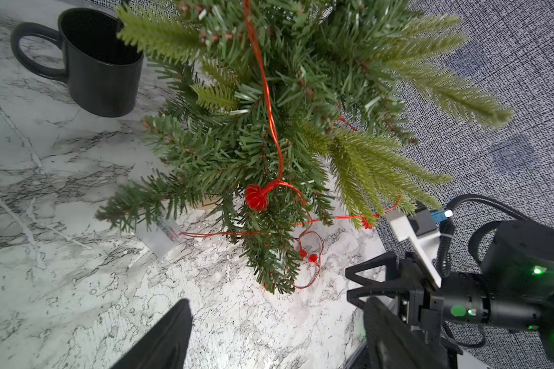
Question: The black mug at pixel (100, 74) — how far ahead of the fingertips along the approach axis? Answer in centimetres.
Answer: 22.0

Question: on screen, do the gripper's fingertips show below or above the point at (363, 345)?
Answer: above

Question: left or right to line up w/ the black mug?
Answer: left

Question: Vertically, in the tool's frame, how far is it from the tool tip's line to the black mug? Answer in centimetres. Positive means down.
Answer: -8.4

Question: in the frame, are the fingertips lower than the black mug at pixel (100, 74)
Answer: yes

